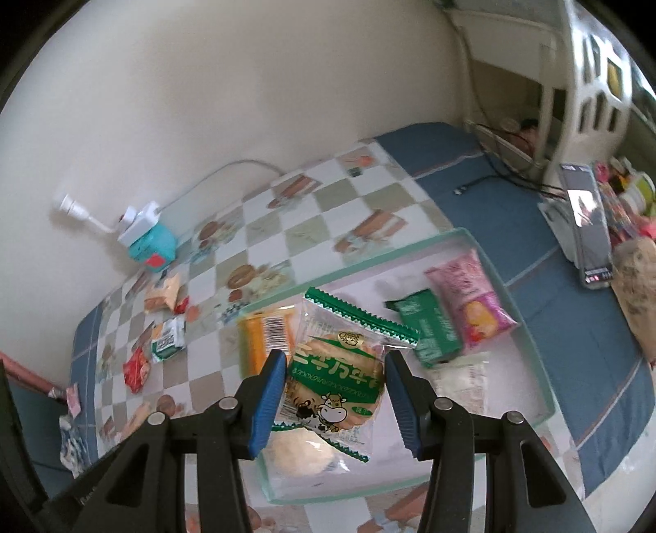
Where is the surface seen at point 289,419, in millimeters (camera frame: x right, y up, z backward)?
(-20, -62, -107)

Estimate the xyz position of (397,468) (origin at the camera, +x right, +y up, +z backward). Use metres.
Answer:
(0.062, -0.171, -0.189)

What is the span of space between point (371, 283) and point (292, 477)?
237mm

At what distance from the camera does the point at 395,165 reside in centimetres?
38.7

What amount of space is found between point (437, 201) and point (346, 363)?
0.303 metres

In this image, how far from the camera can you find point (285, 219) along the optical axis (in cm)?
39.6

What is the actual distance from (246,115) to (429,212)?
34.8cm

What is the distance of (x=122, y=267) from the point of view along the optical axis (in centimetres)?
47.5

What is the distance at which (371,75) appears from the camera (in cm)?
34.1

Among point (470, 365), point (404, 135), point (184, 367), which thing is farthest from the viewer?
point (404, 135)

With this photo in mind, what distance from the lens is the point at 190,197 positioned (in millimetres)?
429

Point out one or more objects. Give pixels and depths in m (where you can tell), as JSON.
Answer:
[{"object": "tray", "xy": [468, 240], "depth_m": 0.258}, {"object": "dark green bar", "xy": [431, 332], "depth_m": 0.220}, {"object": "phone", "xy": [586, 222]}, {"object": "green cow-print cracker packet", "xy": [338, 375], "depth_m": 0.109}, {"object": "pink packet", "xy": [472, 299], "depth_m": 0.210}, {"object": "orange pack", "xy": [263, 340], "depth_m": 0.248}]

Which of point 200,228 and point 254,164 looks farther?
point 200,228

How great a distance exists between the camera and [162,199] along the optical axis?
0.403 m

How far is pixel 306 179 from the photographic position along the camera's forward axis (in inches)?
16.85

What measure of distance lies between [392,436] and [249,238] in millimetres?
356

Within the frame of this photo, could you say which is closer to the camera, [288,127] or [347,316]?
[347,316]

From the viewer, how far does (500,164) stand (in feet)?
1.079
